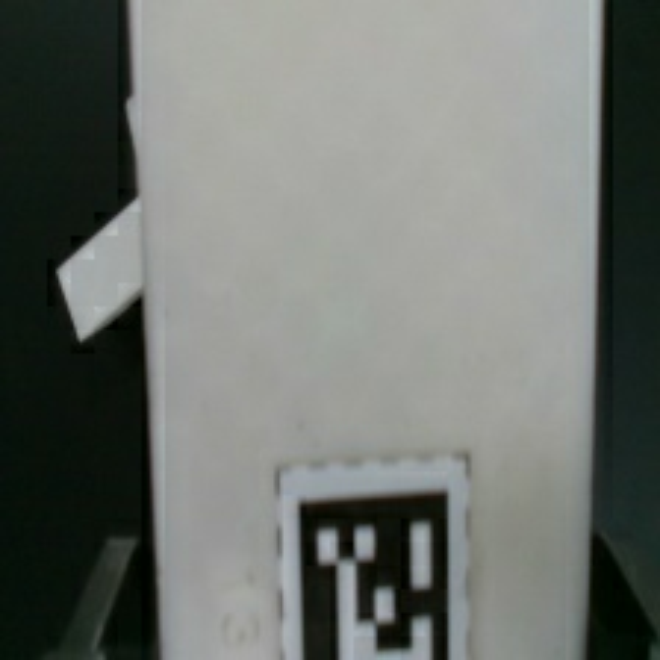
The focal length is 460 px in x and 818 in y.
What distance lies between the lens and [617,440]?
0.247 m

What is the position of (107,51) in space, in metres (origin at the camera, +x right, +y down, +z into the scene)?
(-0.110, -0.075, 0.227)

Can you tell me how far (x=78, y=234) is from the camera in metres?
0.235

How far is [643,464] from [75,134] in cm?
30.8

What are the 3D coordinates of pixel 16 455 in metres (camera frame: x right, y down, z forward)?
(-0.166, 0.038, 0.244)

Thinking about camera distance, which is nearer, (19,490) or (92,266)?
(92,266)

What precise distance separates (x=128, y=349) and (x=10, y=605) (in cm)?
10.5

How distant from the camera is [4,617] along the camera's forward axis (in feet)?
0.822

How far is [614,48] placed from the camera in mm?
230

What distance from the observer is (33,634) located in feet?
0.824

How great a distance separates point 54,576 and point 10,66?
0.149 metres

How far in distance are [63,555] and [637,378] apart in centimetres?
30.8

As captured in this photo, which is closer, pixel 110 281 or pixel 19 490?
pixel 110 281

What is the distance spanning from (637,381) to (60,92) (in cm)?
30.4

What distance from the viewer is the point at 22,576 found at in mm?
249

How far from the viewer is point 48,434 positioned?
0.243 m

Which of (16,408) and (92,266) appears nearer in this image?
(92,266)

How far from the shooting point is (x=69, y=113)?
229 millimetres

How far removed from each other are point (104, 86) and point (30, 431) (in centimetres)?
10.8

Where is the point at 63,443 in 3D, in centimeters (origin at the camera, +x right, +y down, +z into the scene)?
(-14.2, 3.5, 24.4)

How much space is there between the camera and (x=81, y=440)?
9.60 inches
